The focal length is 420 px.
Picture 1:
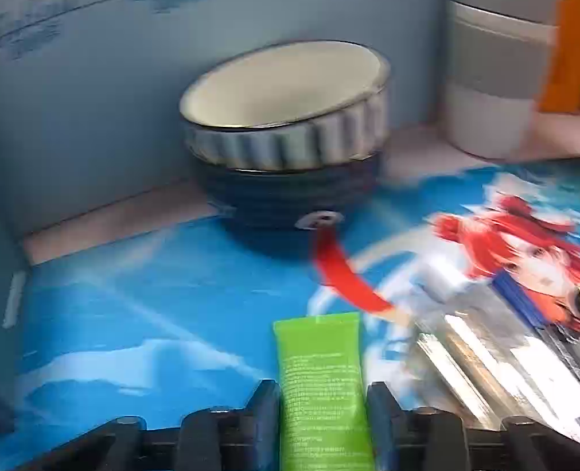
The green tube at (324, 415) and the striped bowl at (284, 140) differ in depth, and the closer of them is the green tube.
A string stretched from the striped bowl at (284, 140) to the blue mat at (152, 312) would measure 4 inches.
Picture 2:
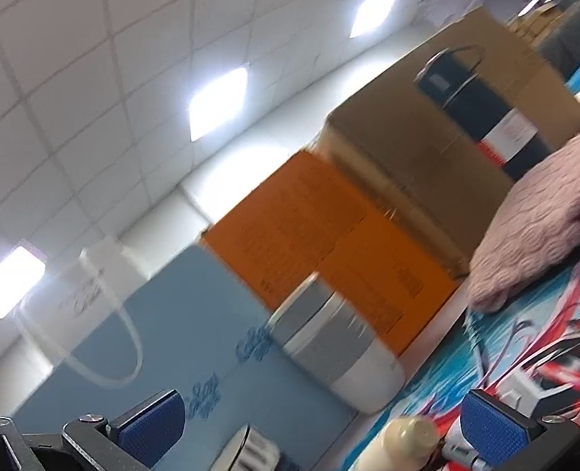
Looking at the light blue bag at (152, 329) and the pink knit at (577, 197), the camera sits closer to the pink knit.
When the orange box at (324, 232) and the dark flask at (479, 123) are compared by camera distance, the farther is the orange box.
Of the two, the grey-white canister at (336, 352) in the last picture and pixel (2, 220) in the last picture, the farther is pixel (2, 220) in the last picture.
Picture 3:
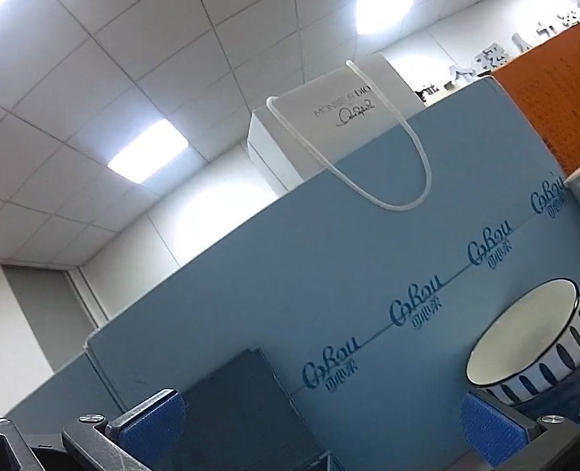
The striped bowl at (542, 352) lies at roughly 9 inches from the camera.
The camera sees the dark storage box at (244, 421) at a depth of 11 inches.
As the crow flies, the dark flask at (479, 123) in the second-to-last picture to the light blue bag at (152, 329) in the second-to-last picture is 16 inches.
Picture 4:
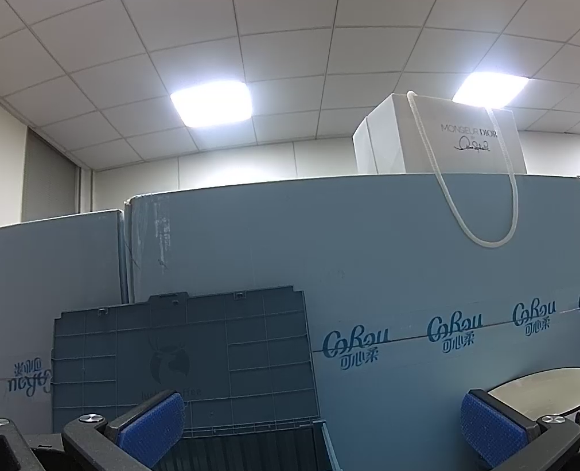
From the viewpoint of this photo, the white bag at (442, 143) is 15 inches away.
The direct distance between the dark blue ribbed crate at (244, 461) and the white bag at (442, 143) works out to 12 inches.
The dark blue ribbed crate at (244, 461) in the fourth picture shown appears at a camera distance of 10 inches.
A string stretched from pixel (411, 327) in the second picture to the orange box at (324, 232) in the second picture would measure 6 inches.
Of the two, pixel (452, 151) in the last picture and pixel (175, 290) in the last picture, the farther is pixel (452, 151) in the last picture.
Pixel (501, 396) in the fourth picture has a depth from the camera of 12 inches.
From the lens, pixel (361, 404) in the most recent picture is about 12 inches away.
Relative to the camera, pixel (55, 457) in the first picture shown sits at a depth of 3 inches.
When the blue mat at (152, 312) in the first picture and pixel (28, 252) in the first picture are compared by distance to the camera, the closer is the blue mat at (152, 312) in the first picture.
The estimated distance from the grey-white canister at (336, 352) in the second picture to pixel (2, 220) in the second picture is 109 inches.
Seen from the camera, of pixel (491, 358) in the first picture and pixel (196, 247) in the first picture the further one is pixel (196, 247) in the first picture.
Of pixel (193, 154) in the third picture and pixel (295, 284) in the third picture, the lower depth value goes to pixel (295, 284) in the third picture.
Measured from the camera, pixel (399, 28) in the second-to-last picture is 148 inches away.
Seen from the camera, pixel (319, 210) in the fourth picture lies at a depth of 13 inches.
